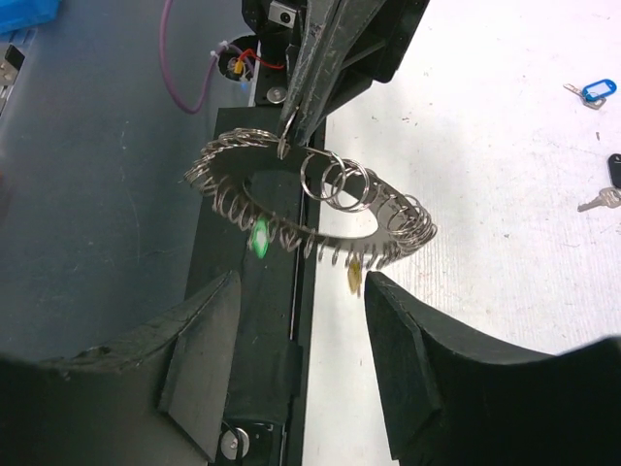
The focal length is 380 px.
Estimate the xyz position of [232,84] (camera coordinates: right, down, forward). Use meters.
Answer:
(-0.115, -0.221, 0.574)

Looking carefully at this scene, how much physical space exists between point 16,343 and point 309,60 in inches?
20.48

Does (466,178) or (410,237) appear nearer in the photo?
(410,237)

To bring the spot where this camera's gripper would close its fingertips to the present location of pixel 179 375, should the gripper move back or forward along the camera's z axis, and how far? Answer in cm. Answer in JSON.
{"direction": "back", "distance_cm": 7.1}

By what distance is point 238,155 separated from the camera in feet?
0.627

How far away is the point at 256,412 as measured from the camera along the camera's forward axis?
1.332 feet

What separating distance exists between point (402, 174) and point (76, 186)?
17.88 inches

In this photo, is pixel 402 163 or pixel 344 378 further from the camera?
pixel 402 163

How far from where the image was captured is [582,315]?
40.2 centimetres

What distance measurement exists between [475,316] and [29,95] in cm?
74.0

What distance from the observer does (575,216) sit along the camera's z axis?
1.446ft

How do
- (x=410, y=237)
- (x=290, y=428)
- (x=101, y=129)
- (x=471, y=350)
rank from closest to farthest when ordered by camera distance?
(x=471, y=350), (x=410, y=237), (x=290, y=428), (x=101, y=129)

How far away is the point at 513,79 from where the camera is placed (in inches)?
20.42

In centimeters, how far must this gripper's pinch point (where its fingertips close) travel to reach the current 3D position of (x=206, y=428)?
6.5

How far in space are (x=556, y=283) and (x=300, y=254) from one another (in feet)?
0.948

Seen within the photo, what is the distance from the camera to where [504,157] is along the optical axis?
1.569ft

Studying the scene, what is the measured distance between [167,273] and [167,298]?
32mm

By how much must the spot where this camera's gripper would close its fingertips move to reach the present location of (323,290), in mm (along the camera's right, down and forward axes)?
(20, 50, 296)

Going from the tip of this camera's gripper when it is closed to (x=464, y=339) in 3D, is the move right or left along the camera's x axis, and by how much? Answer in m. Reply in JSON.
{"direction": "right", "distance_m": 0.036}

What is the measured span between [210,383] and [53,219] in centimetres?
53.7

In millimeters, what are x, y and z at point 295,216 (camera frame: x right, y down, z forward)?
(-16, -18, 484)

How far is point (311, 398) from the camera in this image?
0.405 metres

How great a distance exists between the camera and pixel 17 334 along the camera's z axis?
47.1 centimetres

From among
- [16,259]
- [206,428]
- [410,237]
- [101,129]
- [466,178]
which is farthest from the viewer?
[101,129]

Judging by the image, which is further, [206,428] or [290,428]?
[290,428]

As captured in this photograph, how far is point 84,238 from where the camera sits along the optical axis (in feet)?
1.668

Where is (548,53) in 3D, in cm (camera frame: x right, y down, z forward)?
(33.5, -24.8, 52.7)
